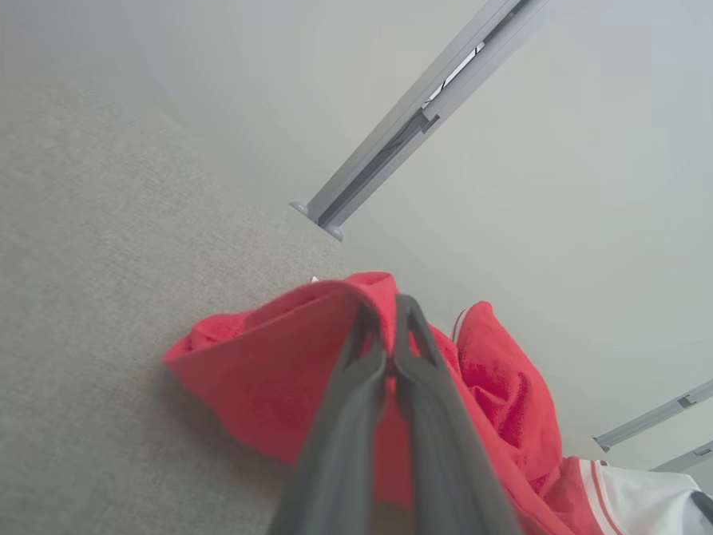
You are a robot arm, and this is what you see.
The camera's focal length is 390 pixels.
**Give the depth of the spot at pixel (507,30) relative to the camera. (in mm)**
519 millimetres from the camera.

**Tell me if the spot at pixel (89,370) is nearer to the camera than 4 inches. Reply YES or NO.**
NO

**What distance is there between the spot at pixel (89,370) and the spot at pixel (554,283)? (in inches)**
Roughly 31.3 inches.

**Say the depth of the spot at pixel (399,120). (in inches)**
Approximately 23.6 inches.

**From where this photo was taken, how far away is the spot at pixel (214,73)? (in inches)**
It's 22.6 inches away.

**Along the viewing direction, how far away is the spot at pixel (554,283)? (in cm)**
About 77.4 centimetres.

